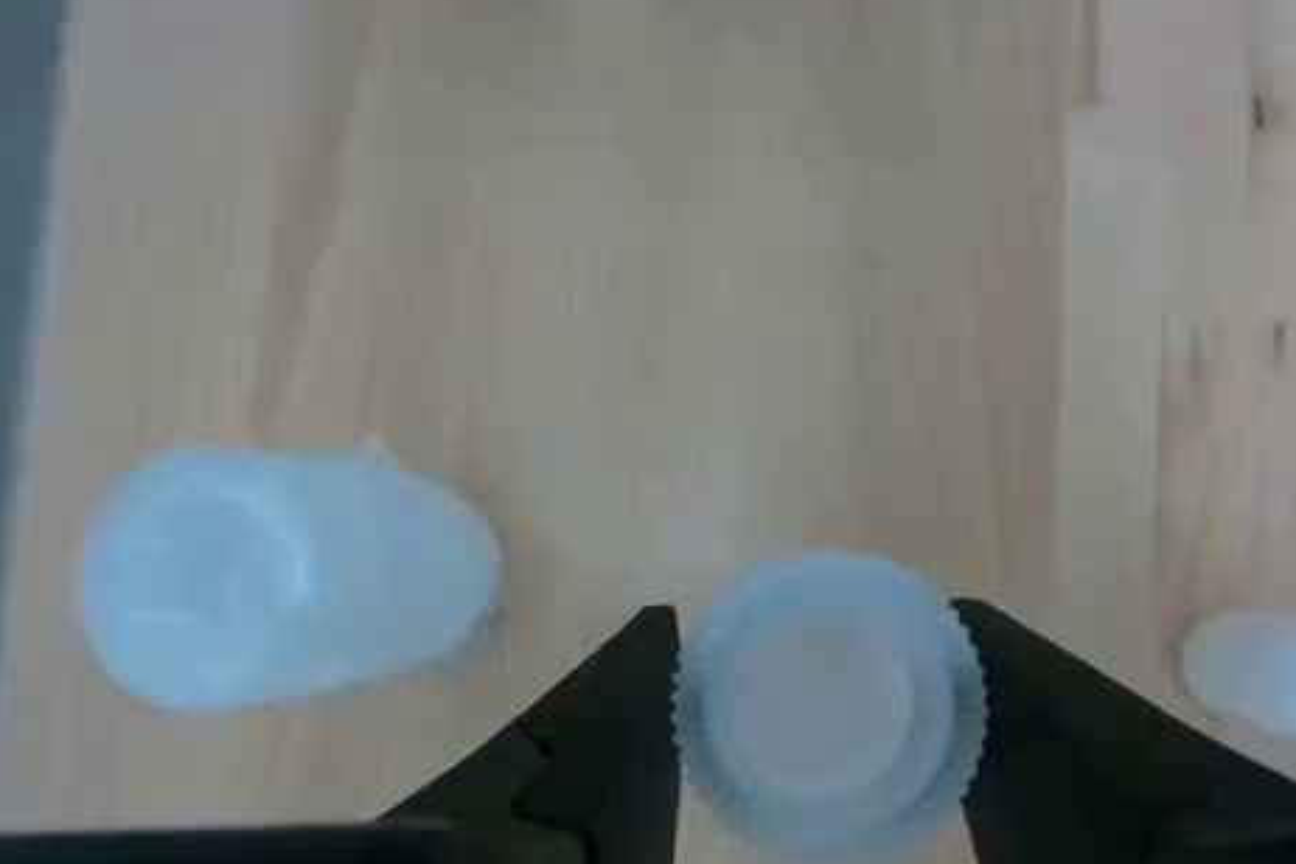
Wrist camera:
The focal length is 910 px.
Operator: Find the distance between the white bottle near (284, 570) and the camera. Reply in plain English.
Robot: Measured from the camera, the white bottle near (284, 570) is 4.2 inches away.
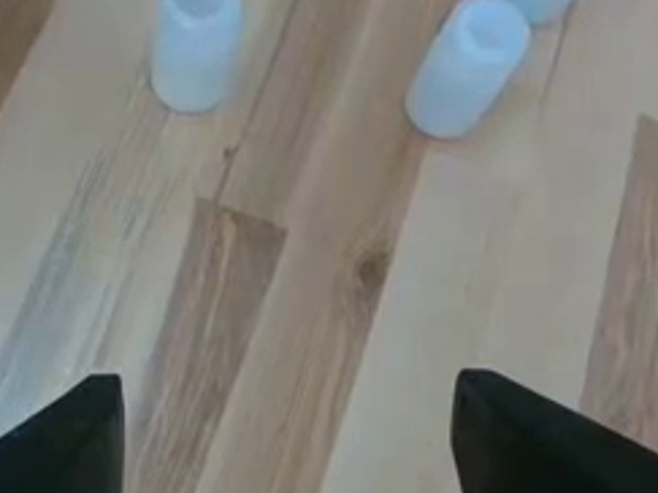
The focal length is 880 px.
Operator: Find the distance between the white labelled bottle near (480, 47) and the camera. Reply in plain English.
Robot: Measured from the camera, the white labelled bottle near (480, 47) is 13.0 inches away.
